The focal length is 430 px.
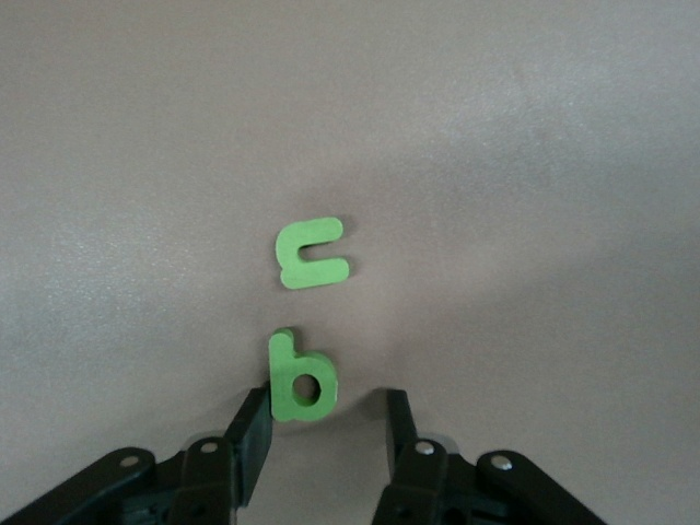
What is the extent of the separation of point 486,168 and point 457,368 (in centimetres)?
7.5

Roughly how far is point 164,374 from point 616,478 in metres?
0.180

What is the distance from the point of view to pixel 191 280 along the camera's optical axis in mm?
154

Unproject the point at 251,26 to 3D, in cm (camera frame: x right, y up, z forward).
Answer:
(-3.6, 8.4, 14.7)

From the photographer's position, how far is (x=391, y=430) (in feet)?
0.447

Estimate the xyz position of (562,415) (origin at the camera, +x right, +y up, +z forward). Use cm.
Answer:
(8.1, -5.8, 16.4)

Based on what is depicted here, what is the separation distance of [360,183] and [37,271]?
0.396 ft

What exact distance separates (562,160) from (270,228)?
11.0cm

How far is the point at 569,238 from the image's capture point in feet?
0.518

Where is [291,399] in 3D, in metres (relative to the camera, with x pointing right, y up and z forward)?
(-0.022, -0.047, 0.150)

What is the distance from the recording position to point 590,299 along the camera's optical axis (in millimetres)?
160

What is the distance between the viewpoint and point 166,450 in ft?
0.522

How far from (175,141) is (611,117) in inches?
6.24

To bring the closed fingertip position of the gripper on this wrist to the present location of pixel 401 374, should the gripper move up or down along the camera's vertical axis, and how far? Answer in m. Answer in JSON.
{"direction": "up", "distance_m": 0.022}

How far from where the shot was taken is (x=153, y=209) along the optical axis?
0.151 meters

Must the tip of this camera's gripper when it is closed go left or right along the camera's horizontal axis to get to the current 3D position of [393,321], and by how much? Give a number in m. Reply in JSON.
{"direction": "right", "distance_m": 0.025}

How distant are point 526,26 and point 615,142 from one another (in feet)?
0.175

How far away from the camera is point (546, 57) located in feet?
0.498

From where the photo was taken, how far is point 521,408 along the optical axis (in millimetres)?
163

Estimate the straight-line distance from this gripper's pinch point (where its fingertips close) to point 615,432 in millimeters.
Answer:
113

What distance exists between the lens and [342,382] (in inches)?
6.27

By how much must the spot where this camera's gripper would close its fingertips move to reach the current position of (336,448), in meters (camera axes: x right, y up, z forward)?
(0.004, -0.007, -0.003)
